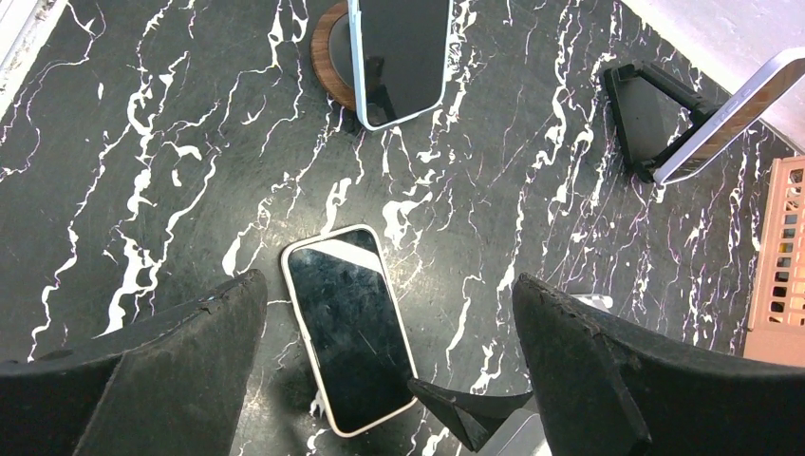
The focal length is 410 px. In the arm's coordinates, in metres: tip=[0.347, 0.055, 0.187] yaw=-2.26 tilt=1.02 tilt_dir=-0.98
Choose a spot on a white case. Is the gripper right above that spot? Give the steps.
White case: pixel (294, 246)
Where the gripper would land: (294, 272)
Error right in the image ≈ -0.001 m
Error up in the image ≈ 0.019 m
Image right, in the arm's axes = (cos(yaw), sin(yaw)) = (cos(-2.26), sin(-2.26)) = (-0.636, -0.772)
Image up, in the arm's axes = (-sin(yaw), cos(yaw)) = (0.772, -0.636)
Move = error right · image right + error up · image up = -0.001 · (-0.636, -0.772) + 0.019 · (0.772, -0.636) = (0.015, -0.011) m
New position = tip + move = (0.347, 0.055) + (0.015, -0.011) = (0.362, 0.044) m
Distance to move = √(0.015² + (-0.011)²) = 0.019 m
Lined up (within 0.02 m)? 0.019 < 0.02, so yes
